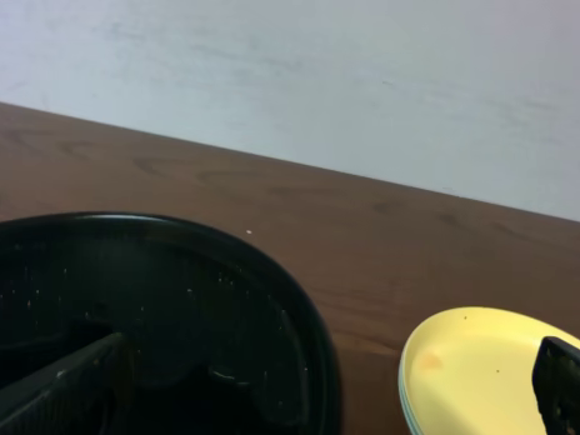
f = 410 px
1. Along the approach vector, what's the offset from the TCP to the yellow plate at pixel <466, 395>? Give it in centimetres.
14.3 centimetres from the fingertips.
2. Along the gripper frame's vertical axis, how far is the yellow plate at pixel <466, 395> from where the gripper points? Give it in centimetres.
Move 16.3 centimetres down.
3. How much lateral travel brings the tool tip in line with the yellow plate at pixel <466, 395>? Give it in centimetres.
Roughly 9.9 centimetres to the right.
